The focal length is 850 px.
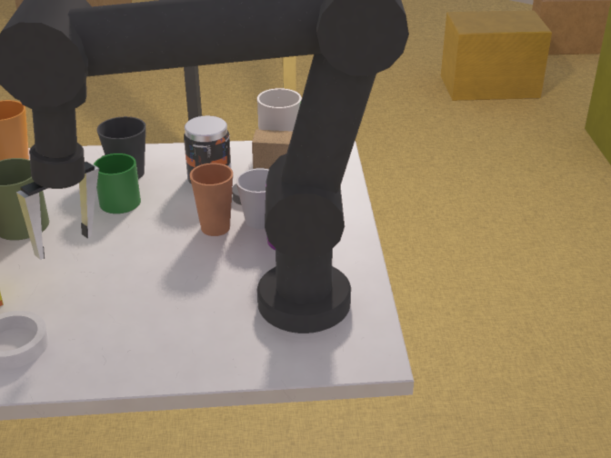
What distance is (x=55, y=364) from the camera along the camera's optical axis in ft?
4.004

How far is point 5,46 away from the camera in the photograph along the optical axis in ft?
3.325

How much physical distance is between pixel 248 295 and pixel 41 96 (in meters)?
0.459

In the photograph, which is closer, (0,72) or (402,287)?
(0,72)

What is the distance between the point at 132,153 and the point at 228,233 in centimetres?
25.6

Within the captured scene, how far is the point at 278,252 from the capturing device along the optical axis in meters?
1.245

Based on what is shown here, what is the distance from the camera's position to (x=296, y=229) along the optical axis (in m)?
1.174

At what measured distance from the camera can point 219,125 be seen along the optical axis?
156.4 cm

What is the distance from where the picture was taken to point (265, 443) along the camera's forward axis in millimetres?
2139

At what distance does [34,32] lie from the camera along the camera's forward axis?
39.52 inches

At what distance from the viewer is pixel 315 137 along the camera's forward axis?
1.117 m

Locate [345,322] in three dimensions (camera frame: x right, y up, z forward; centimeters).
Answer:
(6.1, -14.1, 129.2)

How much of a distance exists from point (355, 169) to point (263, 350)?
1.756 ft

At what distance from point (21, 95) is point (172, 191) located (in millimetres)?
564

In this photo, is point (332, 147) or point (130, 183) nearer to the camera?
point (332, 147)

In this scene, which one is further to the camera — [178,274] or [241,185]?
[241,185]

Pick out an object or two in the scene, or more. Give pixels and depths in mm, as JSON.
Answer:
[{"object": "cup", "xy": [213, 197], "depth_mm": 1423}, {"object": "jar", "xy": [206, 143], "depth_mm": 1544}, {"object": "mug", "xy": [117, 186], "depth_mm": 1504}]

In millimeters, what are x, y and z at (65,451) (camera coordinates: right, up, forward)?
(-588, -546, 2124)
